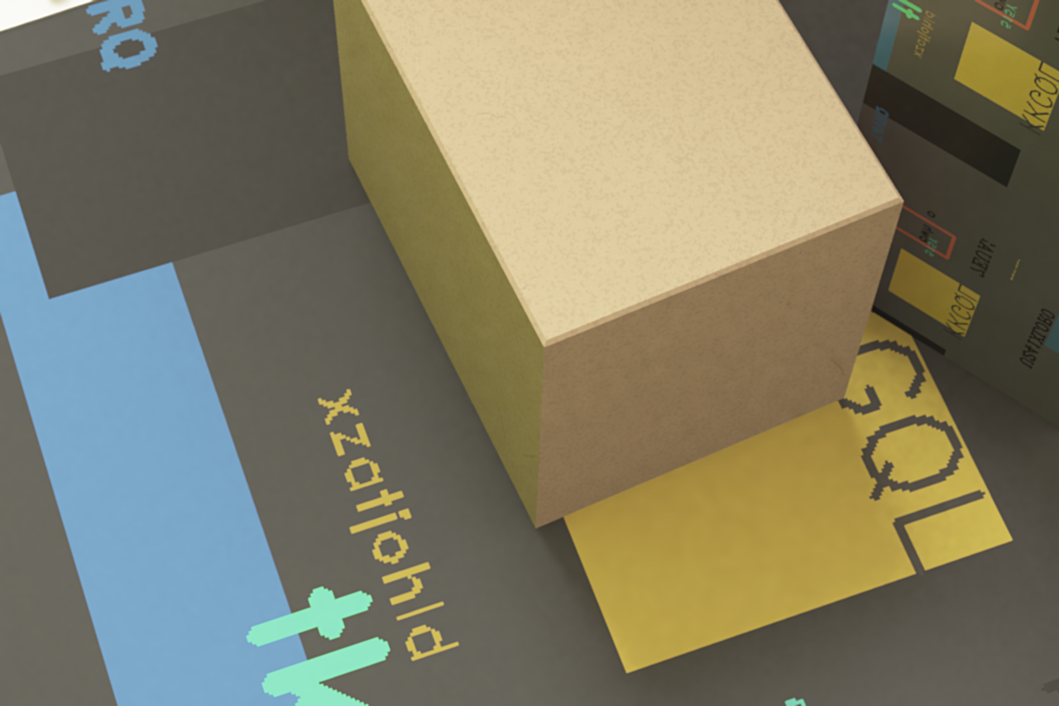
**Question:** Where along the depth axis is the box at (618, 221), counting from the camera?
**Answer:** Roughly 434 millimetres

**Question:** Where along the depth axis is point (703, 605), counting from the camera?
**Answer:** Roughly 489 millimetres

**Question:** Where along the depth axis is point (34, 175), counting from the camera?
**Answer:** Roughly 535 millimetres

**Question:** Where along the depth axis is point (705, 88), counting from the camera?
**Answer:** Roughly 448 millimetres

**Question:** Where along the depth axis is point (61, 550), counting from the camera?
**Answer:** Roughly 493 millimetres

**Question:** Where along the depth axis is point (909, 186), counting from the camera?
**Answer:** Roughly 474 millimetres

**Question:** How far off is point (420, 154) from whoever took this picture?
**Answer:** Roughly 460 millimetres

